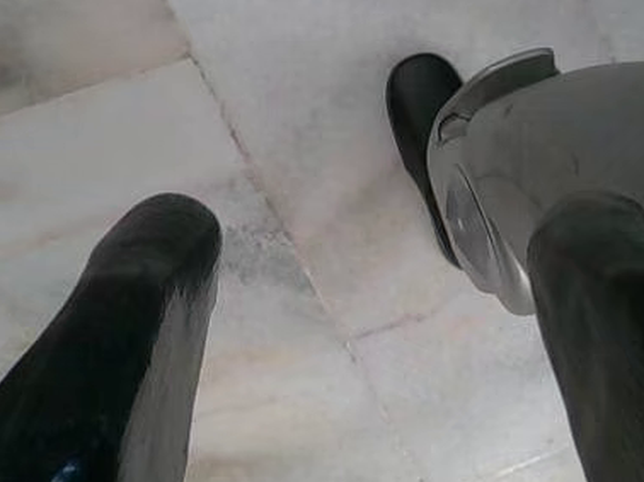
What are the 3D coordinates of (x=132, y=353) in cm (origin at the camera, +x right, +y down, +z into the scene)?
(-1.8, 1.1, 6.5)

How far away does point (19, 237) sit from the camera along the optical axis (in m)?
0.620

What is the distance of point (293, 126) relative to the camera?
1.909ft

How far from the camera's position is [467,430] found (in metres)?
0.653

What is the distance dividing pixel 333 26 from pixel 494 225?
38.6 cm

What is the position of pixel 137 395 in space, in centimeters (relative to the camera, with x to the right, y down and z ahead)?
(-1.7, 1.4, 6.2)

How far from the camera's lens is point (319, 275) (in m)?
0.618

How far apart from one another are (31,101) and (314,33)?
251 mm

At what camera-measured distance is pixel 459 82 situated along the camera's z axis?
0.561 m

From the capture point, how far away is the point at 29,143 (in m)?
0.595

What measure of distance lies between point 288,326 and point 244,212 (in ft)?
0.372

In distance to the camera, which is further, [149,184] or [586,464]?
[149,184]

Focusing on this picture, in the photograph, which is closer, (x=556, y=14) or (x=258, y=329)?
(x=556, y=14)

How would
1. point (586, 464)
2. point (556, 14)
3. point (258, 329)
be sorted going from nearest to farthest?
point (586, 464) → point (556, 14) → point (258, 329)

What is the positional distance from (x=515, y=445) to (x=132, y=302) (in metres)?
0.646

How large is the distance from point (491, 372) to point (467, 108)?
389mm

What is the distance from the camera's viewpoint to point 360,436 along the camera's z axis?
662mm

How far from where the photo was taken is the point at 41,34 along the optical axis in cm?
57.0

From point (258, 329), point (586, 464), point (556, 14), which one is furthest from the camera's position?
point (258, 329)

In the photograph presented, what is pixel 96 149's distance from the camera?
59.4cm

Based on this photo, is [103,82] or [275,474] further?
[275,474]

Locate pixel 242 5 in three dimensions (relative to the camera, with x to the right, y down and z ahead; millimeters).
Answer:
(-65, -193, 556)

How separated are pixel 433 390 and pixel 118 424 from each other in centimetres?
61.0
